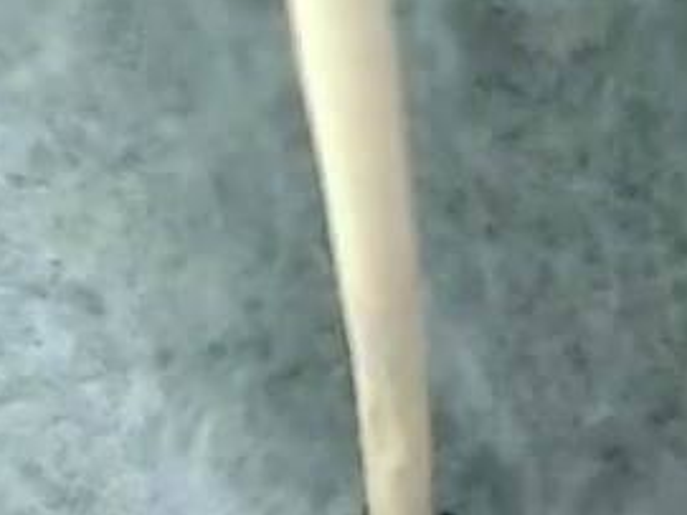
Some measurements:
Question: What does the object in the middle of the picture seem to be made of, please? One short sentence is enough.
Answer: It seems to be made of wood.

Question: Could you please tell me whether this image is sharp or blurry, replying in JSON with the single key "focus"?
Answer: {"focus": "blurry"}

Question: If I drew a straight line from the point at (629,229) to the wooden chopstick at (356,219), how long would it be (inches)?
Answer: 1.1

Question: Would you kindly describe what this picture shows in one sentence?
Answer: The picture shows a close-up of a long, pale, slightly tapered stick running from top to bottom in front of a mottled grey surface.

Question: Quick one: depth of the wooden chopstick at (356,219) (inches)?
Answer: 3.8

